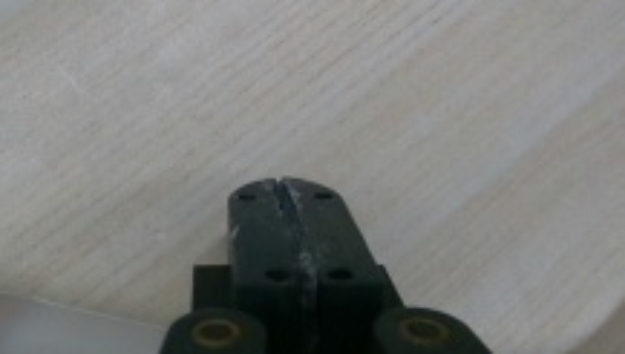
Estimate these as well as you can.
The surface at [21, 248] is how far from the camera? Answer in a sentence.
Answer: The range from the camera to the surface at [21, 248] is 107 mm.
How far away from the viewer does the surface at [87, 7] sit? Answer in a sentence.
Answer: The surface at [87, 7] lies at roughly 115 mm from the camera.
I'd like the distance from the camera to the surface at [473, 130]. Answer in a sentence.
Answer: The surface at [473, 130] has a depth from the camera of 132 mm.
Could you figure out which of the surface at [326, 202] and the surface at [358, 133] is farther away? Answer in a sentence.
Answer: Of the surface at [326, 202] and the surface at [358, 133], the one sitting further away is the surface at [358, 133].
